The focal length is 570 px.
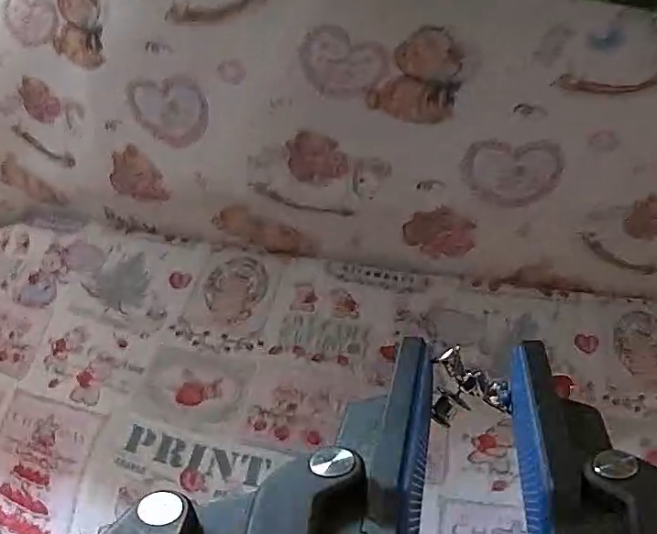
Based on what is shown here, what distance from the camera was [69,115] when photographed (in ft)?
0.722

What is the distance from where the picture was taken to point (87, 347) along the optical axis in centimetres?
21.9

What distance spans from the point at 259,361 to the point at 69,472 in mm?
87

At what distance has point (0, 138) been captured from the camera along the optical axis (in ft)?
0.785

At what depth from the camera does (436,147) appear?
0.191 metres

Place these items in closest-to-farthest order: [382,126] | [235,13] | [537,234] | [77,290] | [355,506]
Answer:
[355,506]
[235,13]
[382,126]
[537,234]
[77,290]

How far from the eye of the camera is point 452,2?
0.488 ft

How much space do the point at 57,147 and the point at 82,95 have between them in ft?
0.126

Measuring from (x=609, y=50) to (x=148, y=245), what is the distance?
0.691 ft

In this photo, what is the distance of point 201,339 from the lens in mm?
221

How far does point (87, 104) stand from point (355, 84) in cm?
11.6

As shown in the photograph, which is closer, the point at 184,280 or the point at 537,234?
the point at 537,234

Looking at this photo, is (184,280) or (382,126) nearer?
(382,126)

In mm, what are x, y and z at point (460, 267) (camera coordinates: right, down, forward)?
(56, 1, 235)

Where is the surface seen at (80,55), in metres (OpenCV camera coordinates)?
(-0.101, -0.077, 0.195)

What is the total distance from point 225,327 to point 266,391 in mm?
35

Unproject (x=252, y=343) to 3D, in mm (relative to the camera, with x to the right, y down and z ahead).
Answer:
(-30, 30, 219)

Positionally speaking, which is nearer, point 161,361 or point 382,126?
point 382,126

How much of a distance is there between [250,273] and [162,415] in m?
0.075

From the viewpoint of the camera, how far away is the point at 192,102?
0.199m

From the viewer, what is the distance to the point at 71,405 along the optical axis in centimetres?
20.1

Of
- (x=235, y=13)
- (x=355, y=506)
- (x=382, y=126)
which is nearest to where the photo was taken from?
(x=355, y=506)

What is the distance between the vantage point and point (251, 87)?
0.188 m
